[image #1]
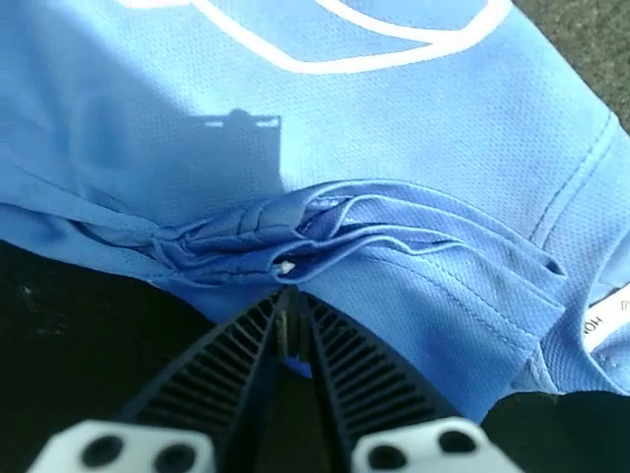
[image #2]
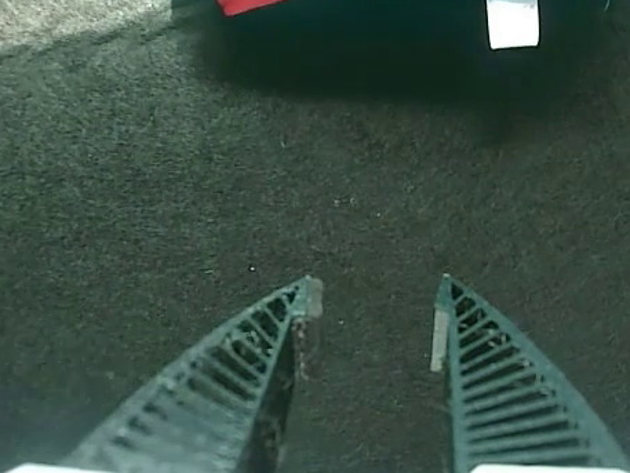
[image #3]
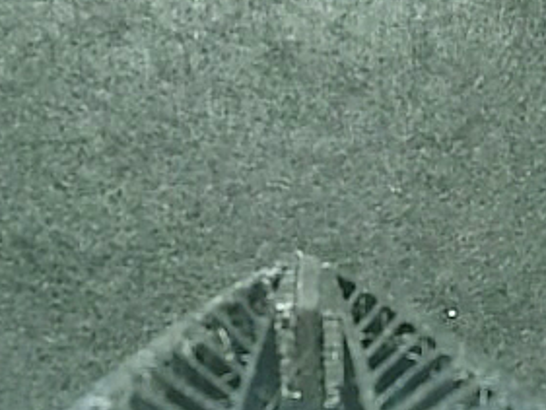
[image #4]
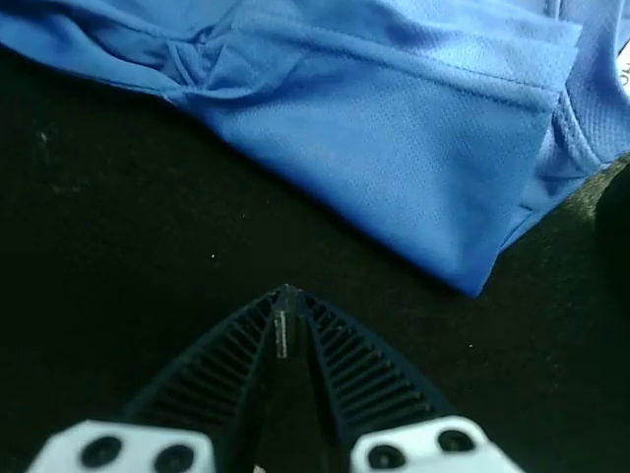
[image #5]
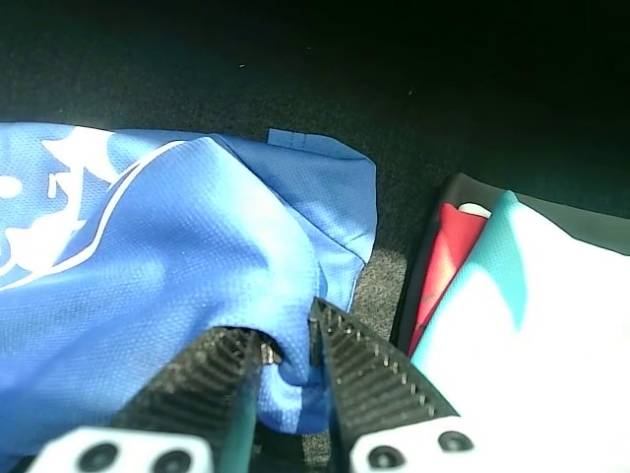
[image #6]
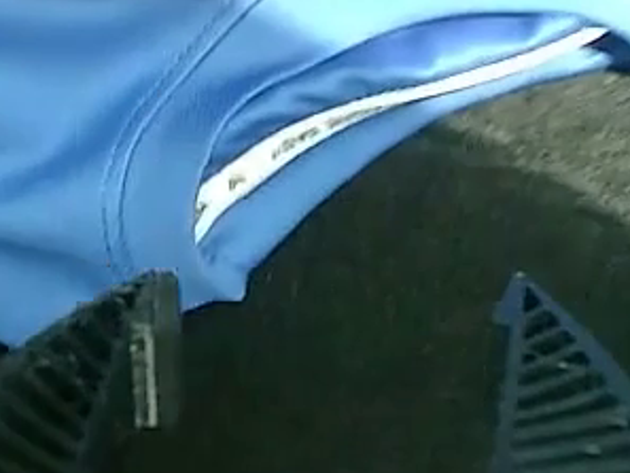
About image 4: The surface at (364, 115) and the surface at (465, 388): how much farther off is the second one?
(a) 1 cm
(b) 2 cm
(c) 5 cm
(c)
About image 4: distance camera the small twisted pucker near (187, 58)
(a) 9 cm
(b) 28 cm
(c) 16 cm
(c)
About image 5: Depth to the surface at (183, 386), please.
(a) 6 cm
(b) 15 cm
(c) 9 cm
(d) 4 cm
(c)
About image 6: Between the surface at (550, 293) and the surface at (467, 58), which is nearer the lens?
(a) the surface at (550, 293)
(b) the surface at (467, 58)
(b)
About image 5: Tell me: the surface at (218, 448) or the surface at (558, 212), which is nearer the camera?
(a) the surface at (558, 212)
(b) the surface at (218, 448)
(b)
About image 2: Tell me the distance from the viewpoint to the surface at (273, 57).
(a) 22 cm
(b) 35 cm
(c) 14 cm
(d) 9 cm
(a)
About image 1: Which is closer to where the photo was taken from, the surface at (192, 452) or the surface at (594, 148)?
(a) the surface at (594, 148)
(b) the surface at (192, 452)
(b)
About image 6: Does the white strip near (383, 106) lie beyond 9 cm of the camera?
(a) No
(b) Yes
(b)
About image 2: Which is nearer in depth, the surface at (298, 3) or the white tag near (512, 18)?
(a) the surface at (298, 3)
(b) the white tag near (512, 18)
(b)
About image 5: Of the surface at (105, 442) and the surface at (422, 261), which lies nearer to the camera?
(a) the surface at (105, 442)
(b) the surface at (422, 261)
(a)
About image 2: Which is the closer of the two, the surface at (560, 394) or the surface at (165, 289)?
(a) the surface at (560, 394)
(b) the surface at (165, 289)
(a)
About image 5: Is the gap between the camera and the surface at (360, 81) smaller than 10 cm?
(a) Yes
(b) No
(b)
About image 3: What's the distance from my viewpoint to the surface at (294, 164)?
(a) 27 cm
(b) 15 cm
(b)
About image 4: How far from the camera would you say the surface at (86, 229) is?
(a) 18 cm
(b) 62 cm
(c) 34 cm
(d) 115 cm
(a)
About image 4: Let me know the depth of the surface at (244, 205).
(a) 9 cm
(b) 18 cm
(b)
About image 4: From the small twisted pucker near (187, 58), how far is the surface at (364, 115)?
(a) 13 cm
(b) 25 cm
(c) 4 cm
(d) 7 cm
(d)
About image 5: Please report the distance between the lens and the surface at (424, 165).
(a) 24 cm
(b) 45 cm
(a)
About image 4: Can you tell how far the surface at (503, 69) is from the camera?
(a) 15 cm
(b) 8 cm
(a)
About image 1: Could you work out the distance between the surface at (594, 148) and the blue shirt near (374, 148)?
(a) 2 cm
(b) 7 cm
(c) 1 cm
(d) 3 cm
(b)
